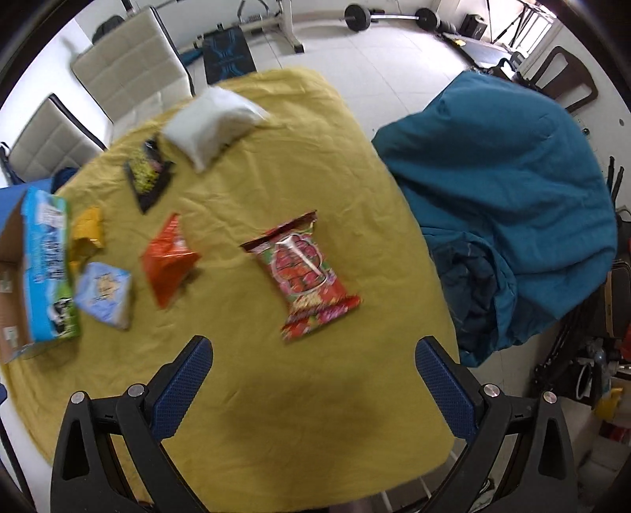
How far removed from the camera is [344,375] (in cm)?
20.5

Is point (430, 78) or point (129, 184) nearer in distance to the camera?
point (129, 184)

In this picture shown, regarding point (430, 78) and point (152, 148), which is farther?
point (430, 78)

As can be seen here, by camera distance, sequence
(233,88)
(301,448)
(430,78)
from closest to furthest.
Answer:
(301,448) → (233,88) → (430,78)

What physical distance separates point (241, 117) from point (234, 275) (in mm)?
162

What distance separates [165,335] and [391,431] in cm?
25.3

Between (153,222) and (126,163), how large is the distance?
11.9 centimetres

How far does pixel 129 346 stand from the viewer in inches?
8.64

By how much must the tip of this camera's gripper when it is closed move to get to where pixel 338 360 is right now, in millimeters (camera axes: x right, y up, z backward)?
(23, -48, -78)

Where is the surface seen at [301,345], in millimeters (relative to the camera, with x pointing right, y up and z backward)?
(-8, -70, -210)

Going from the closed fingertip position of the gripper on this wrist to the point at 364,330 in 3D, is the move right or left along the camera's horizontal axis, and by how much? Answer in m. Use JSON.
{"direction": "right", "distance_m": 0.046}

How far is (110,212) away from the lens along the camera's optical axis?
0.246 metres

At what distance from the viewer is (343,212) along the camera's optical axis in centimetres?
22.3

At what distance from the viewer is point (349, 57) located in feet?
3.508

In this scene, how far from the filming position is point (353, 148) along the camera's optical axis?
231 mm

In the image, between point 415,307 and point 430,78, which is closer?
point 415,307

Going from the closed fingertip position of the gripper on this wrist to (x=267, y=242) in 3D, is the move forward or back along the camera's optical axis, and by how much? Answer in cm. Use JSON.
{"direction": "forward", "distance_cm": 8.4}

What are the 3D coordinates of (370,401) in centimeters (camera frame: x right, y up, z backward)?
(5.6, -12.8, -20.1)

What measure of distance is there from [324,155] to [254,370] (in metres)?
0.221

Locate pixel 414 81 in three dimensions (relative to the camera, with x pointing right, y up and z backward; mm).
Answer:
(616, 1100, -1050)

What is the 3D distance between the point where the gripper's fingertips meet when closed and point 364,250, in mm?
111

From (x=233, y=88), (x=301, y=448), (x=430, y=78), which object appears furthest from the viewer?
(x=430, y=78)

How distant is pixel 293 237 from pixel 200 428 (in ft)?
0.757

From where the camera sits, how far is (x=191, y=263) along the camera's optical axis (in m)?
0.204

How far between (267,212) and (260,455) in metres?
0.257

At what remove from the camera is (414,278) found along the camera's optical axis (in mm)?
211

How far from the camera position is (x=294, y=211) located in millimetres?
227
